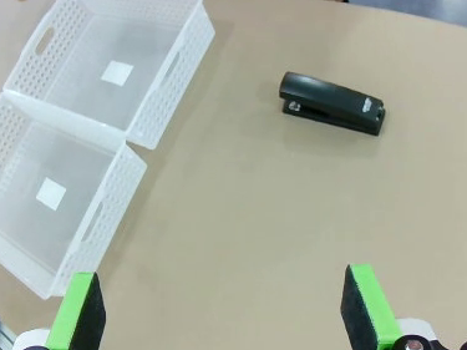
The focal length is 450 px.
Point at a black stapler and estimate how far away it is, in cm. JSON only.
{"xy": [313, 99], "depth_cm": 47.5}
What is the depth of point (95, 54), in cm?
71.3
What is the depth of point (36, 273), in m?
0.54
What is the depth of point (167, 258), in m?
0.52
